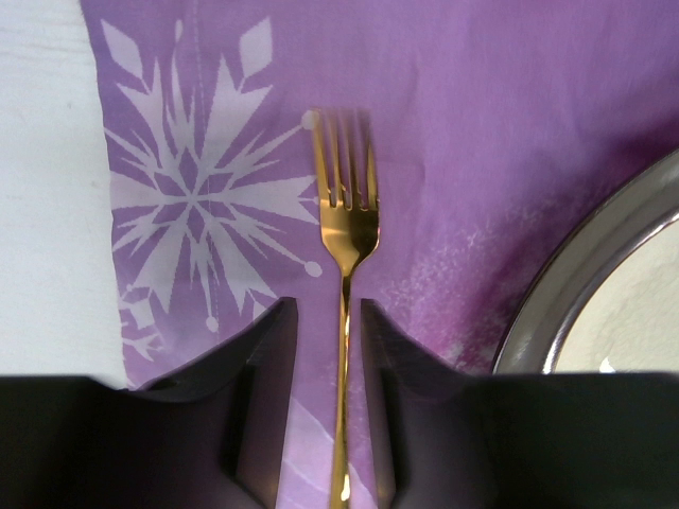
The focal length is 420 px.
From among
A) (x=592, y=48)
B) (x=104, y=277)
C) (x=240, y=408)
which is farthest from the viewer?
(x=104, y=277)

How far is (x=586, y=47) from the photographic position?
13.0 centimetres

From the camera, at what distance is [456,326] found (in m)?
0.162

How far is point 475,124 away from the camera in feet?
0.463

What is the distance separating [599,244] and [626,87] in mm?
51

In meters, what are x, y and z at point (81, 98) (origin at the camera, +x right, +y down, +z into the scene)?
(-0.102, -0.063, 0.160)

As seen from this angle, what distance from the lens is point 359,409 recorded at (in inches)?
7.14

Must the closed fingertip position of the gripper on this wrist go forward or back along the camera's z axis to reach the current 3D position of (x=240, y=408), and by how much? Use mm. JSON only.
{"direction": "back", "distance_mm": 84}

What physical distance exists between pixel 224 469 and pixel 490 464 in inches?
1.83

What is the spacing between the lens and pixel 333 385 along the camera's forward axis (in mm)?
179

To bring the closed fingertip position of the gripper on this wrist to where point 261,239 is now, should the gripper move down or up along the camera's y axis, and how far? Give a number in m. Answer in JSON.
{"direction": "up", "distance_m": 0.025}

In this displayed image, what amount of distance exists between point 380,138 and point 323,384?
0.344 ft

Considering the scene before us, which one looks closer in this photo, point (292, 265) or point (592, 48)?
point (592, 48)

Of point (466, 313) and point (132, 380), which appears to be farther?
point (132, 380)

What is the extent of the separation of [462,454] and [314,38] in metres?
0.141

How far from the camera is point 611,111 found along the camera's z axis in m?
0.133

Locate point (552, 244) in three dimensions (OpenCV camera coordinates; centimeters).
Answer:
(7.5, -0.6, 14.8)

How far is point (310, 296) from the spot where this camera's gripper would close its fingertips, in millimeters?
20

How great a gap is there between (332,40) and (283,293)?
0.095 meters

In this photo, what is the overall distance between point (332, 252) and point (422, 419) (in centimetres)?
11.9

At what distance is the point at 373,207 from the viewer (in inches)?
6.05

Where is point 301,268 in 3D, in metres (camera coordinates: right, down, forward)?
(-0.016, 0.003, 0.166)

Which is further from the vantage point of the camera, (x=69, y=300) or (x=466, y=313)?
(x=69, y=300)

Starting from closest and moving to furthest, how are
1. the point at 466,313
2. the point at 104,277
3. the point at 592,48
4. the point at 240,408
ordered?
1. the point at 240,408
2. the point at 592,48
3. the point at 466,313
4. the point at 104,277

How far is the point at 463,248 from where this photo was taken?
0.153 meters

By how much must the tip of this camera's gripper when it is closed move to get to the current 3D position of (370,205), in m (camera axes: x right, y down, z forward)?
(0.016, -0.037, 0.004)

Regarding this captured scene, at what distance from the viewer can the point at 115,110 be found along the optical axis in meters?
0.157
